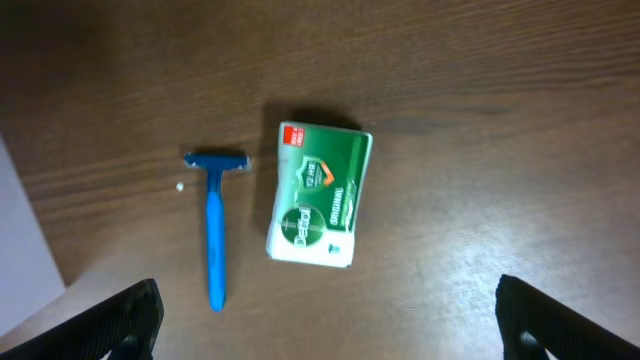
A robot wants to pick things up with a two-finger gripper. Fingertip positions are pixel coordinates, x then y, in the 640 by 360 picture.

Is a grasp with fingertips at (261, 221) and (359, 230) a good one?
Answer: Yes

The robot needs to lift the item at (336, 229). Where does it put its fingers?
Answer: [[262, 183], [371, 197]]

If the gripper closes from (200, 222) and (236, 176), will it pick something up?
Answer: No

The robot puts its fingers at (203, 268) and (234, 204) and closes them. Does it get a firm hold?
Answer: No

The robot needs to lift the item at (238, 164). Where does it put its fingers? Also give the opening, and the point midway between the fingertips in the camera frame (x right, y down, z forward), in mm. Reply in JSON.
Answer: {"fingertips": [[194, 232], [242, 236]], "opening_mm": 34, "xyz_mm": [-69, 39, 228]}

